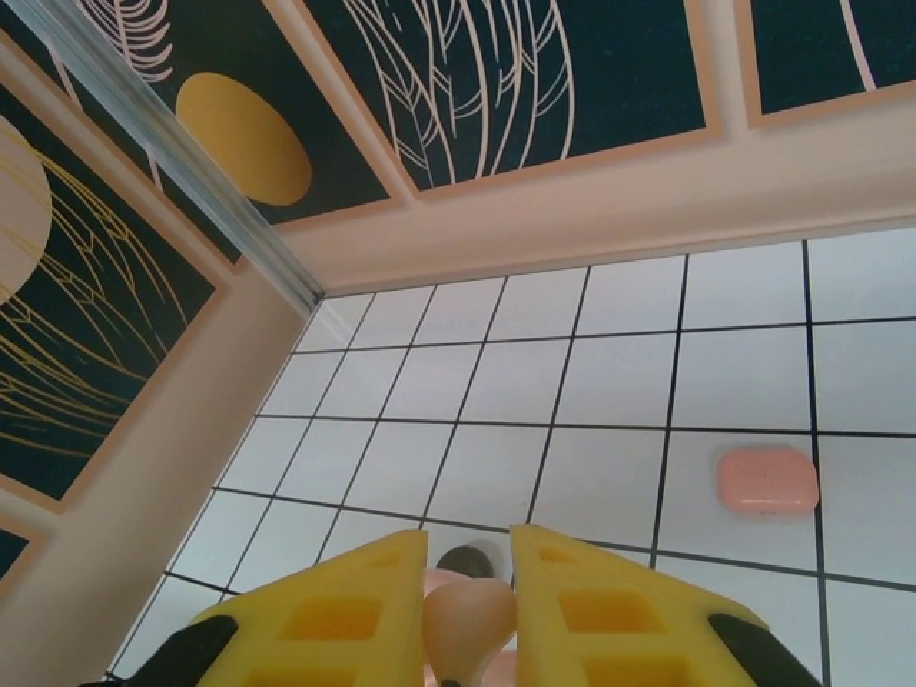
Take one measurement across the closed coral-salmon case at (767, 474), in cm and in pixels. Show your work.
True span ~ 4.5 cm
Edges: (767, 448), (767, 514)
Span in the image = 514 - 448 = 66 px
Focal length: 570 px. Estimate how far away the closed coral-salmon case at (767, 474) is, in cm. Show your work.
Depth = focal length * true span / span in the image = 570 * 4.5 / 66 = 38.9 cm
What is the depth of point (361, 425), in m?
0.61
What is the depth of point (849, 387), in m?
0.40
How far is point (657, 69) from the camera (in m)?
0.46
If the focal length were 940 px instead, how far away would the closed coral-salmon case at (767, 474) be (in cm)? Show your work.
Depth = focal length * true span / span in the image = 940 * 4.5 / 66 = 64.1 cm
